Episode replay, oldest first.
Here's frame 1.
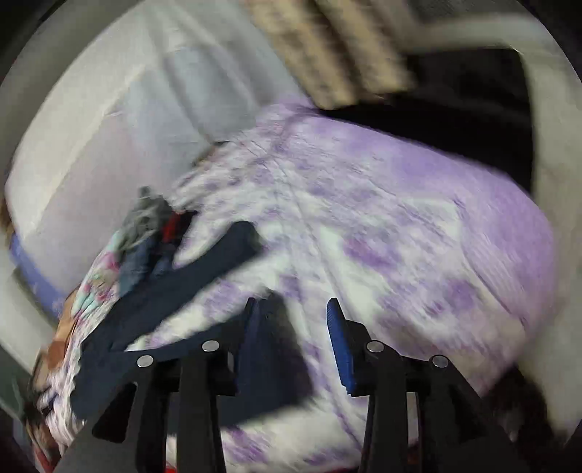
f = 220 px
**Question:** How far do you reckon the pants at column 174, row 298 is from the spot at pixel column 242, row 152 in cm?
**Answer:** 59.6 cm

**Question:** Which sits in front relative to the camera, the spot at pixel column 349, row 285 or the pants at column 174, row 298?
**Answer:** the spot at pixel column 349, row 285

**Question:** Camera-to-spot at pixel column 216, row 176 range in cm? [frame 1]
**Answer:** 74.2 cm

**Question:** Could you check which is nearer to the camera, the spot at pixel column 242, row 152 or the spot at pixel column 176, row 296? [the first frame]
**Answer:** the spot at pixel column 176, row 296

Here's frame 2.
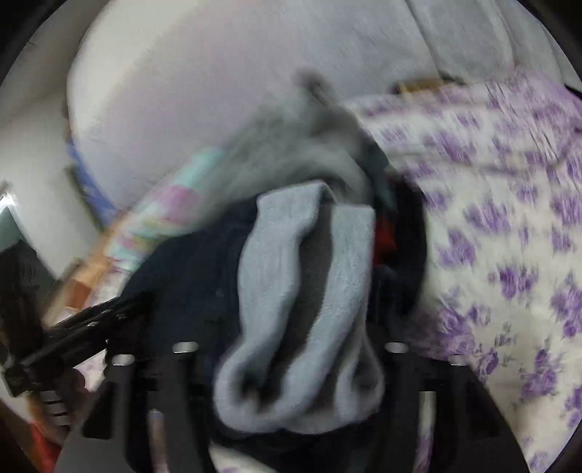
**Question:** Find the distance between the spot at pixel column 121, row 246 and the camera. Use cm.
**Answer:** 45.5 cm

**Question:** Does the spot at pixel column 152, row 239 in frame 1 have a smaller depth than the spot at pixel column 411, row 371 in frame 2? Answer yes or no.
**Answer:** no

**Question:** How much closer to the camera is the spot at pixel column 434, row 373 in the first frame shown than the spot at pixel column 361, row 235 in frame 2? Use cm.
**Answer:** 3.4 cm

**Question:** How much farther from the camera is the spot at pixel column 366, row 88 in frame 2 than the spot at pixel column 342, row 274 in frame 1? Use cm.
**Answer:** 17.0 cm

